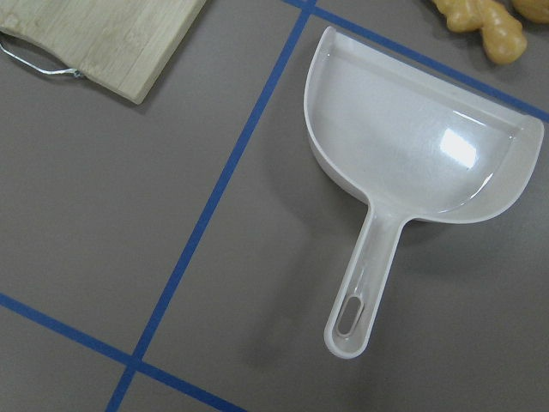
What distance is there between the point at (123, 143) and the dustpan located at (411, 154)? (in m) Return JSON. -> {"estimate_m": 0.289}
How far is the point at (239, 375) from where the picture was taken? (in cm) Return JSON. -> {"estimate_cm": 37.3}
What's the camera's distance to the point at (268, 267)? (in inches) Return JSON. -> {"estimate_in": 15.2}
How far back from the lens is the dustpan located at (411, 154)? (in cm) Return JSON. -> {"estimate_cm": 40.5}
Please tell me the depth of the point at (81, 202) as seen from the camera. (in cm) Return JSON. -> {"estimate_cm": 38.9}
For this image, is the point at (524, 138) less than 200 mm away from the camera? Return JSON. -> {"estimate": false}
